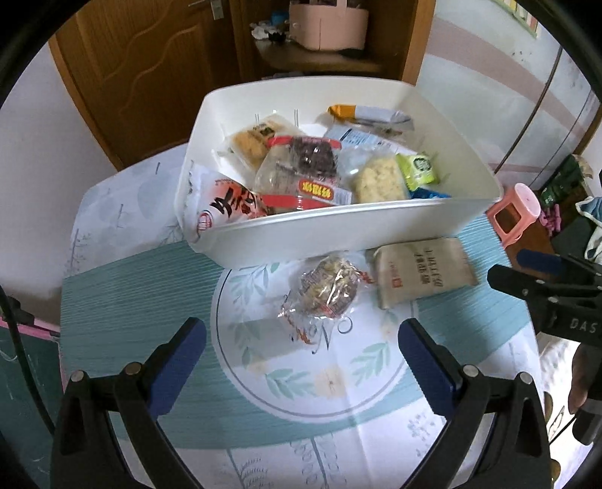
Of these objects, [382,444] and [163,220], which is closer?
[382,444]

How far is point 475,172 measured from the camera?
0.195 meters

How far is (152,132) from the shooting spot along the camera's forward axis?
2.951 feet

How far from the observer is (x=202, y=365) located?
0.185 metres

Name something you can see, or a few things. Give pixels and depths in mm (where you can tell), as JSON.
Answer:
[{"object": "brown door", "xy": [143, 56]}, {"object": "clear-wrapped nut snack", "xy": [329, 287]}, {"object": "tan cracker pack", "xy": [421, 271], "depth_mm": 201}, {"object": "white bin", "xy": [338, 229], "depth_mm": 176}, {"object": "pink basket", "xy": [327, 22]}]

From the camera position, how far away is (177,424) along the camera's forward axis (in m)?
0.156

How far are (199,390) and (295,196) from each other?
193 millimetres

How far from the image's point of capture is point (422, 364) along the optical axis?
7.8 centimetres

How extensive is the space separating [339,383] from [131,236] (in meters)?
0.300

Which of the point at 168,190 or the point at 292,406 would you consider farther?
the point at 168,190

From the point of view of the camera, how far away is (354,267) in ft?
0.661

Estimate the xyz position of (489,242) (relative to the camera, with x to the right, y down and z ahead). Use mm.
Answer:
(256, -17, 235)

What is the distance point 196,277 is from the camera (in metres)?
0.223

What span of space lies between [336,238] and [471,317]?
178 mm

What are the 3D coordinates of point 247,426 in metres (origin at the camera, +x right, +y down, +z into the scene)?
(-0.046, 0.152, 0.161)

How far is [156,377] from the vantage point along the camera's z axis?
0.060 meters
